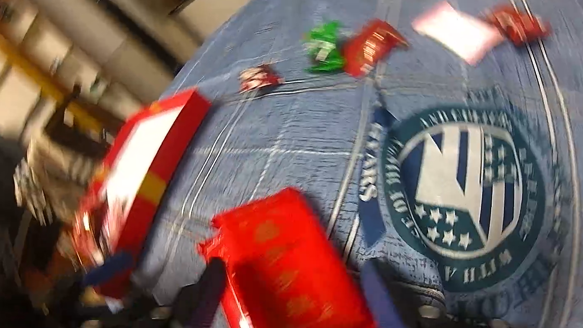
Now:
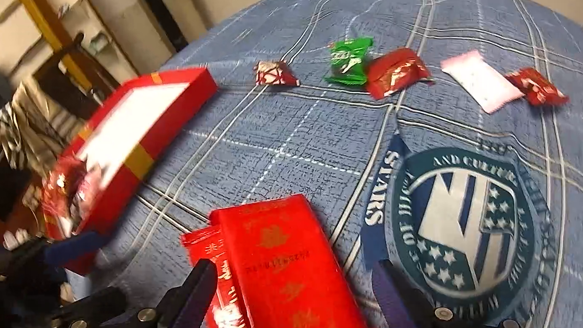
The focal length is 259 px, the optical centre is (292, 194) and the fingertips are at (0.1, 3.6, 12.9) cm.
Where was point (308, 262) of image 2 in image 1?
[301, 249]
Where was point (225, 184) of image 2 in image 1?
[230, 191]
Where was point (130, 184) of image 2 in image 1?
[148, 209]
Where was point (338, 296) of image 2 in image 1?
[332, 278]
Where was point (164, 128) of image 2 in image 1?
[169, 153]
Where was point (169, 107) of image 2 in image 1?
[169, 132]
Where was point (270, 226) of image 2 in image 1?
[264, 222]
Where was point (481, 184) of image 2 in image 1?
[474, 135]
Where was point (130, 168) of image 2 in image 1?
[145, 195]
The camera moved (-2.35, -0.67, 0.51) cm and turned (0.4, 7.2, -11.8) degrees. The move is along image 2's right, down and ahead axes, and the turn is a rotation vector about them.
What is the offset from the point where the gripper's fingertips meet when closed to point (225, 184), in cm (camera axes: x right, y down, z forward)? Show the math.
In image 1: (230, 191)
Lens distortion: small
With the camera's turn undone = (230, 191) rotated by (-0.4, -7.2, 11.8) degrees = (196, 176)
Parallax in x = 196 - 225 = -29 px
Pixels from centre = 196 - 292 = -96 px
Depth = (focal length * move right - pixels from centre * move ahead) / parallax = (259 * (-2.35) - (-96) * 0.51) / (-29) = (-608.65 - (-48.96)) / (-29) = -559.69 / (-29) = 19.3 cm
Right of the camera ~ -5.2 cm
Down from the camera ~ -0.7 cm
From the fingertips = (right, down, depth) - fingertips = (-5.2, -0.7, 19.3) - (0.1, 3.6, 12.9) = (-5.3, -4.3, 6.4) cm
Is that point where the fingertips would close? no
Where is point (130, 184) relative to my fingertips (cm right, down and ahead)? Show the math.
In image 1: (148, 209)
Lens distortion: too large to triangulate
Estimated depth ~ 21.6 cm
Right of the camera ~ -15.9 cm
Down from the camera ~ -0.9 cm
From the fingertips = (right, down, depth) - fingertips = (-15.9, -0.9, 21.6) - (0.1, 3.6, 12.9) = (-16.0, -4.5, 8.7) cm
Is that point where the fingertips would close? no
